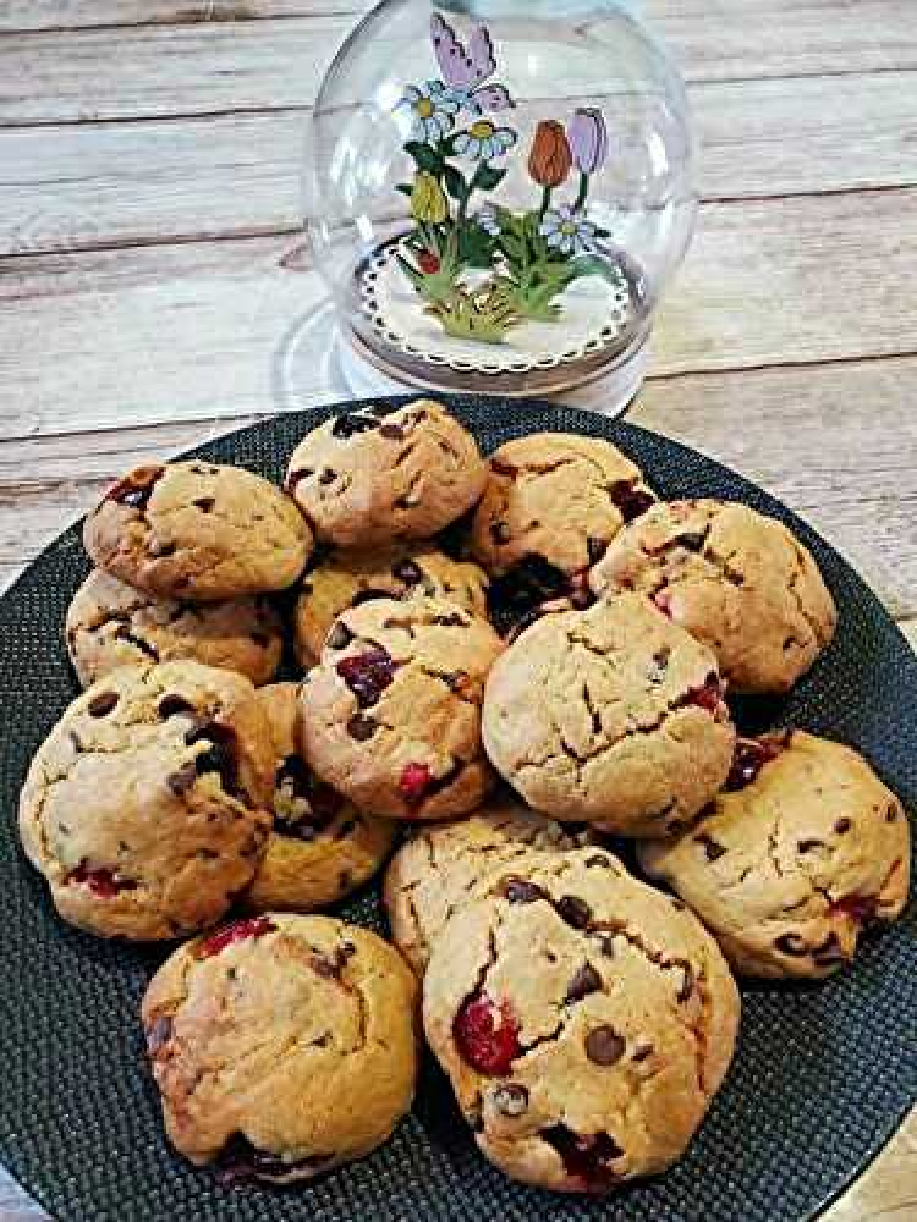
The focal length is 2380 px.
A gripper closing on the cranberry piece at (487,1035) needs an opening of about 12 mm.
The breadth of the cookie at (580,1022) is about 68 mm.
The direct distance between the floral decal on glass at (465,211) and the butterfly decal at (468,67) works out to 46 mm.
